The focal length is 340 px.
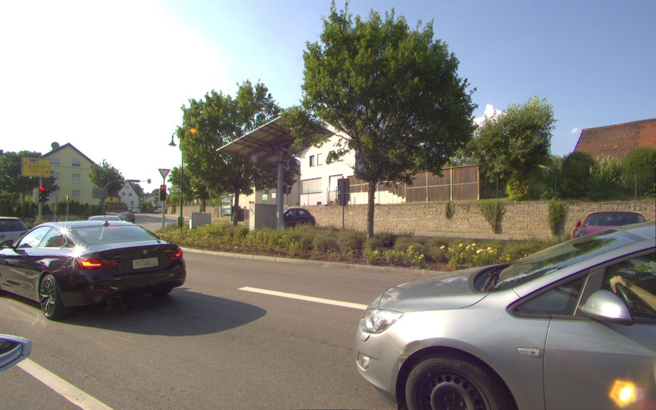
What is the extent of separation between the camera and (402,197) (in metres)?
29.7

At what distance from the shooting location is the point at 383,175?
11654mm

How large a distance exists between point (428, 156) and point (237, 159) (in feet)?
38.4

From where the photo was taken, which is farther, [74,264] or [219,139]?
[219,139]

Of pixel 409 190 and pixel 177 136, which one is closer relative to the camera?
pixel 177 136

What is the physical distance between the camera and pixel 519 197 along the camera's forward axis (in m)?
21.3

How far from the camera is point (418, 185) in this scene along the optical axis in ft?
91.3

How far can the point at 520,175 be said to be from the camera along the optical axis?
72.5 ft

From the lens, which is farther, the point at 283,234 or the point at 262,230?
the point at 262,230

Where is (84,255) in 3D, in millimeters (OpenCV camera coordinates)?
(-3455, 599, 4745)

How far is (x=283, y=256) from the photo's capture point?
1085 centimetres

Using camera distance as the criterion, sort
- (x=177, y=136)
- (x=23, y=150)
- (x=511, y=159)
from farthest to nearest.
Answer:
(x=23, y=150) > (x=511, y=159) > (x=177, y=136)

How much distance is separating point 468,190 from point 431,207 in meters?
3.11

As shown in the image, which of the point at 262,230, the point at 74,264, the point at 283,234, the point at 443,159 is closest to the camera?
the point at 74,264

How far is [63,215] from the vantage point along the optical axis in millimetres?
46412

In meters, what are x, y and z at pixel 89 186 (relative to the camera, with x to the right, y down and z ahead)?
(-43.47, -4.34, 60.88)

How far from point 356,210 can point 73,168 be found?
5644cm

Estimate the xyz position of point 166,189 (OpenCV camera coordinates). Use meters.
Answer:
(-11.89, -1.57, 24.62)

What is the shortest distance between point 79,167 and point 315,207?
50674 millimetres

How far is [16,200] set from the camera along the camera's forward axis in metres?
48.4

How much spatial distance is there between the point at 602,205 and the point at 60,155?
2911 inches

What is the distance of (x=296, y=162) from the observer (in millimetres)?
19482

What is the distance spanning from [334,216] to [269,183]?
14.1m
